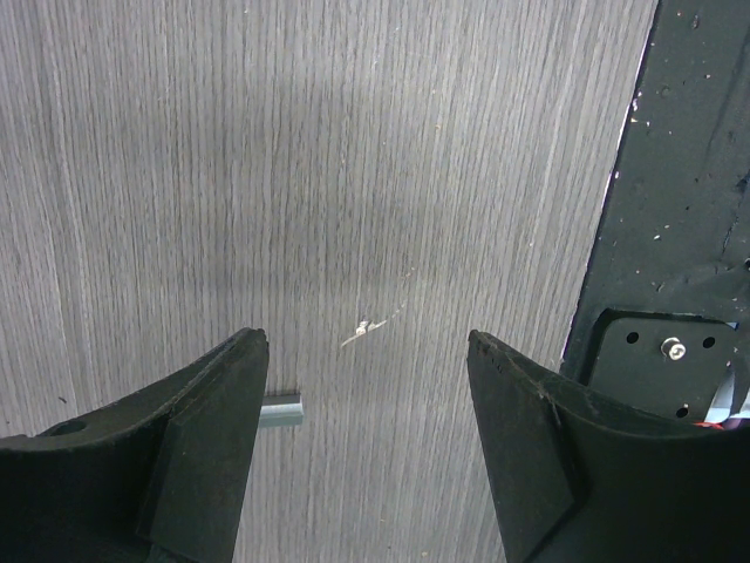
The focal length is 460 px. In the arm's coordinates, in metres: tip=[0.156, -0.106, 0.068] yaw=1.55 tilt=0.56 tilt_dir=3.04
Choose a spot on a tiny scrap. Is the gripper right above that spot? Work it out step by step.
Tiny scrap: pixel (369, 329)
Going straight down, the gripper lands at: (360, 284)
Offset right in the image ~ 0.004 m
Offset up in the image ~ -0.022 m
Image right, in the arm's axes = (cos(yaw), sin(yaw)) = (cos(1.55), sin(1.55)) = (0.021, 1.000)
Image up, in the arm's axes = (-sin(yaw), cos(yaw)) = (-1.000, 0.021)
Move = offset right * image right + offset up * image up = 0.004 * (0.021, 1.000) + (-0.022) * (-1.000, 0.021) = (0.022, 0.004) m
Goal = tip + move = (0.156, -0.106) + (0.022, 0.004) = (0.178, -0.102) m
Length of the move = sqrt(0.022**2 + 0.004**2) = 0.022 m
Lined up (within 0.02 m)? 0.022 >= 0.02, so no
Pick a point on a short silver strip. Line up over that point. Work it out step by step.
Short silver strip: pixel (283, 411)
Going straight down, the gripper lands at: (360, 284)
Offset right in the image ~ -0.038 m
Offset up in the image ~ -0.063 m
Image right, in the arm's axes = (cos(yaw), sin(yaw)) = (cos(1.55), sin(1.55)) = (0.021, 1.000)
Image up, in the arm's axes = (-sin(yaw), cos(yaw)) = (-1.000, 0.021)
Move = offset right * image right + offset up * image up = -0.038 * (0.021, 1.000) + (-0.063) * (-1.000, 0.021) = (0.062, -0.039) m
Goal = tip + move = (0.156, -0.106) + (0.062, -0.039) = (0.218, -0.145) m
Length of the move = sqrt(0.062**2 + (-0.039)**2) = 0.073 m
Lined up already (within 0.02 m)? 0.073 >= 0.02, so no
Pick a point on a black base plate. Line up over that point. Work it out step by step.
Black base plate: pixel (642, 364)
Going straight down, the gripper lands at: (360, 284)
Offset right in the image ~ 0.142 m
Offset up in the image ~ -0.046 m
Image right, in the arm's axes = (cos(yaw), sin(yaw)) = (cos(1.55), sin(1.55)) = (0.021, 1.000)
Image up, in the arm's axes = (-sin(yaw), cos(yaw)) = (-1.000, 0.021)
Move = offset right * image right + offset up * image up = 0.142 * (0.021, 1.000) + (-0.046) * (-1.000, 0.021) = (0.049, 0.141) m
Goal = tip + move = (0.156, -0.106) + (0.049, 0.141) = (0.205, 0.035) m
Length of the move = sqrt(0.049**2 + 0.141**2) = 0.149 m
Lined up already (within 0.02 m)? 0.149 >= 0.02, so no
